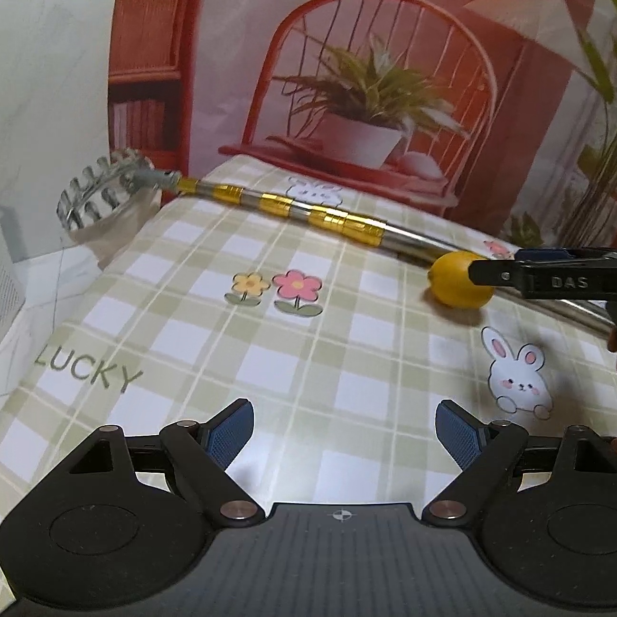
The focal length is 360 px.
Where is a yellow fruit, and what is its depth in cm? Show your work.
Pixel: (451, 285)
Endpoints: (455, 251), (465, 308)
Size in pixels = √((465 − 455)² + (308 − 251)²) = 58 px
Actual size ≈ 5.1 cm
Depth = focal length × actual size ÷ size in pixels = 360 × 5.1 ÷ 58 = 31.7 cm
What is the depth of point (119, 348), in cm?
21.1
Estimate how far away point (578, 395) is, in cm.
28.1
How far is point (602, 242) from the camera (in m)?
0.645
